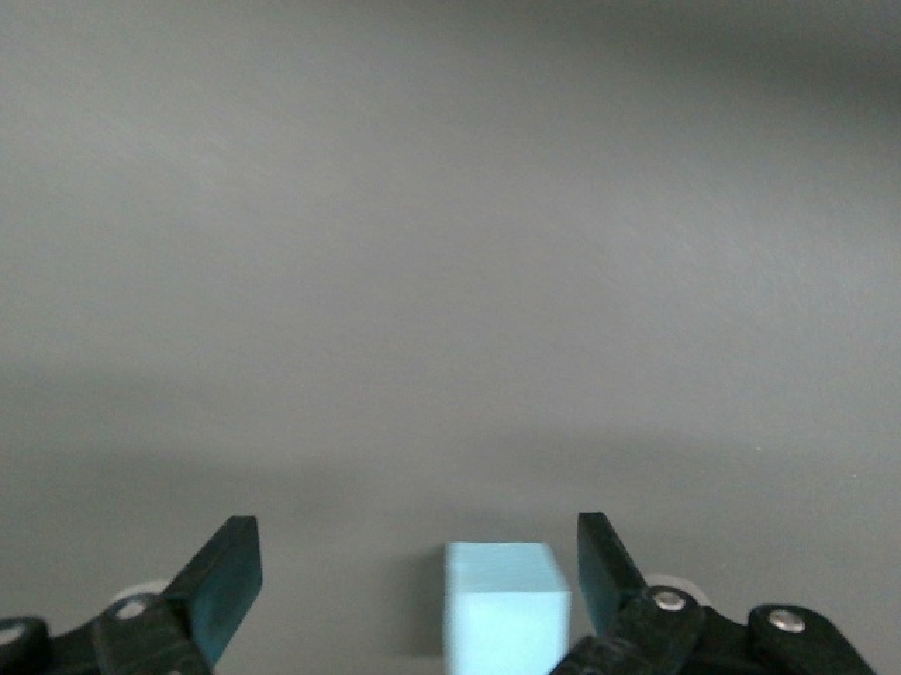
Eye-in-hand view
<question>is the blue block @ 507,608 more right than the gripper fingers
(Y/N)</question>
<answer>Y</answer>
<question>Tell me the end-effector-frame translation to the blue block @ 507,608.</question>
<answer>right: 3.8 cm / down: 8.9 cm / forward: 11.7 cm</answer>
